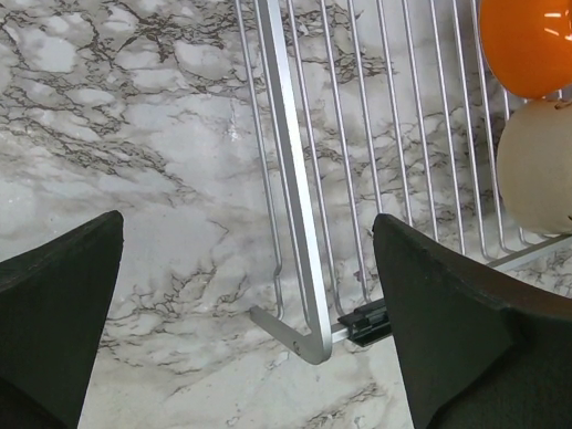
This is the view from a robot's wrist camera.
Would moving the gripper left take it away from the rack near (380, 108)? yes
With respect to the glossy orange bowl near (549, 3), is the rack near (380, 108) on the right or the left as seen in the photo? left
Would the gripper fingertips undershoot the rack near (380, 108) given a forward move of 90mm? yes
